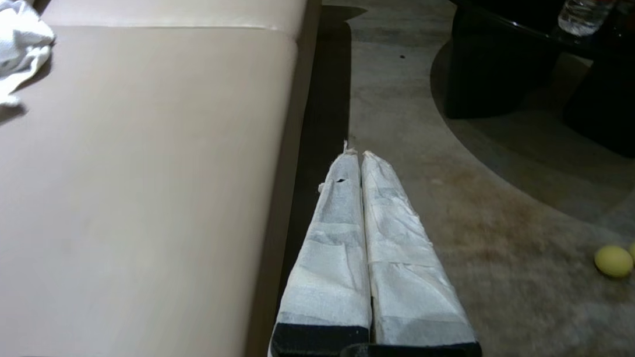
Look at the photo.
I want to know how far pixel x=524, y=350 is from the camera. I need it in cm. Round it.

Close to 72 cm.

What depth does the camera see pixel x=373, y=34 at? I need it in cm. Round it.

The camera is 150 cm from pixel x=373, y=34.

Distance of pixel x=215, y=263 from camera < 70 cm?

Yes.

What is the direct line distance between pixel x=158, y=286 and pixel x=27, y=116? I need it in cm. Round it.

My estimate is 33 cm.

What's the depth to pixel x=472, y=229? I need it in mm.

It's about 906 mm away.

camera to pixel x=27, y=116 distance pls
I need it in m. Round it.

Around 0.49 m.

